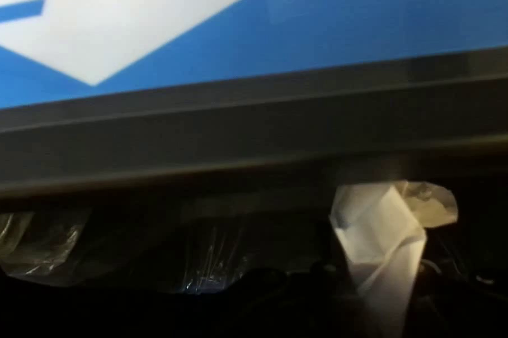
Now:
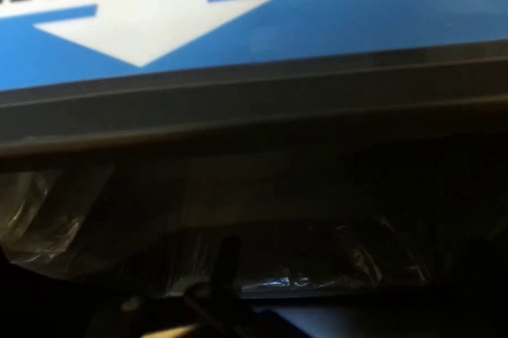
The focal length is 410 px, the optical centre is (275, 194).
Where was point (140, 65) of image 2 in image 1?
[94, 83]
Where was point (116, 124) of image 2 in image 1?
[63, 167]
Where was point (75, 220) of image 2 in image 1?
[74, 228]
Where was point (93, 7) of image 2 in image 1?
[40, 3]
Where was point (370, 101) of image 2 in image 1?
[409, 135]
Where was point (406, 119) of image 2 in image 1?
[461, 158]
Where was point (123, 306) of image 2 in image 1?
on the gripper
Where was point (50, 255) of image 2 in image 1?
[49, 266]
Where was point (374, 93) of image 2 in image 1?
[415, 123]
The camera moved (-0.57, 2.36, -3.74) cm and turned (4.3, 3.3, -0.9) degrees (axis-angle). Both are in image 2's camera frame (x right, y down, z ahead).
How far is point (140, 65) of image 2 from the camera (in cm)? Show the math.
Same point in image 1: (94, 83)
Lens distortion: small
Corrected for the turn = (94, 83) rotated by (-4.3, -3.3, 0.9) degrees = (70, 110)
Shift in x = 70 - 140 = -70 px
Pixels from centre = 70 - 275 = -205 px
Depth = (focal length * move right - pixels from centre * move ahead) / shift = (410 * (-0.57) - (-205) * (-3.74)) / (-70) = (-233.7 - 766.7) / (-70) = -1000.4 / (-70) = 14.3 cm
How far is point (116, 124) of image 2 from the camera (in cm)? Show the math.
Same point in image 1: (63, 167)
Lens distortion: small
Corrected for the turn = (63, 167) rotated by (-4.3, -3.3, 0.9) degrees = (33, 194)
Shift in x = 33 - 116 = -83 px
Pixels from centre = 33 - 275 = -242 px
Depth = (focal length * move right - pixels from centre * move ahead) / shift = (410 * (-0.57) - (-242) * (-3.74)) / (-83) = (-233.7 - 905.08) / (-83) = -1138.78 / (-83) = 13.7 cm
